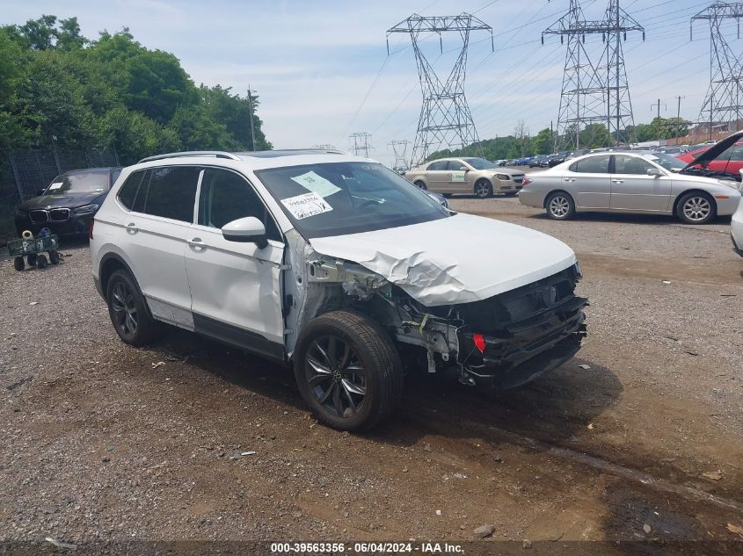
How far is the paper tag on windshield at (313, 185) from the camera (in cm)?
498.8
